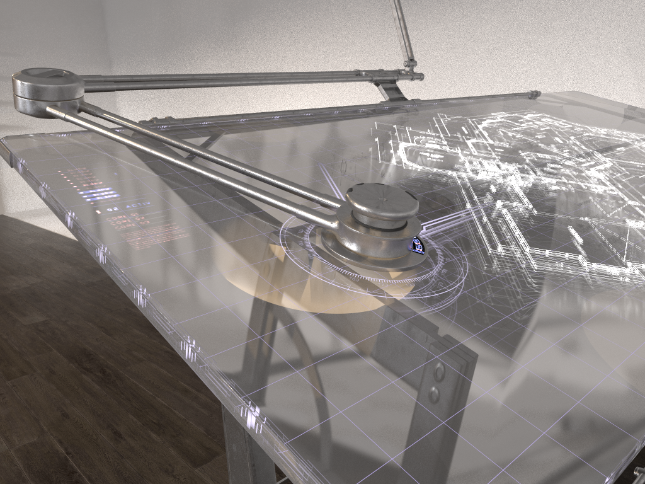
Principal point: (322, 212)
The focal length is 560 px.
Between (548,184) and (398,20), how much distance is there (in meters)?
0.83

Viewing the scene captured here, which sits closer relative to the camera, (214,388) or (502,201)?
(214,388)

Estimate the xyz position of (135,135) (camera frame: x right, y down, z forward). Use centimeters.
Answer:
(-33, -14, 99)

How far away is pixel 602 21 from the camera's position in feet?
9.14

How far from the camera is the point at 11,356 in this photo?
7.68 feet

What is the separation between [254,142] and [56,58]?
22.4 ft

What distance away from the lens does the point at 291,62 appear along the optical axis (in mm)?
4600

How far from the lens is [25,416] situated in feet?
6.02

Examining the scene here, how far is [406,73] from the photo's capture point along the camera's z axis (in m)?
1.68

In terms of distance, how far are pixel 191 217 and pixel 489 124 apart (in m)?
0.98

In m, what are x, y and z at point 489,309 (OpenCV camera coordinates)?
(0.19, 0.11, 0.62)

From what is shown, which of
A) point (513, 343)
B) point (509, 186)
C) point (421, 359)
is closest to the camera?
point (421, 359)

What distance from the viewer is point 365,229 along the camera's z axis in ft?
2.22

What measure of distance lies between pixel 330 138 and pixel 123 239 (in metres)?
0.58

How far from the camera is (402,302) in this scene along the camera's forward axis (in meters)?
0.61

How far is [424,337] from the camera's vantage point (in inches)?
21.9

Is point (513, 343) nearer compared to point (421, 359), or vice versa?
point (421, 359)

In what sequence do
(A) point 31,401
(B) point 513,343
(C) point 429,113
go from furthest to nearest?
1. (A) point 31,401
2. (C) point 429,113
3. (B) point 513,343

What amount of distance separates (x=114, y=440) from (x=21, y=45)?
631 centimetres

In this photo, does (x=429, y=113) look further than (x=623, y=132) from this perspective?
No

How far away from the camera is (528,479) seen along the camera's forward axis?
0.41 metres

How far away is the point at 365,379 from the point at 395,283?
176 millimetres

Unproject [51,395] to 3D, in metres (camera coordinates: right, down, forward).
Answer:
(-0.95, 0.64, 1.97)
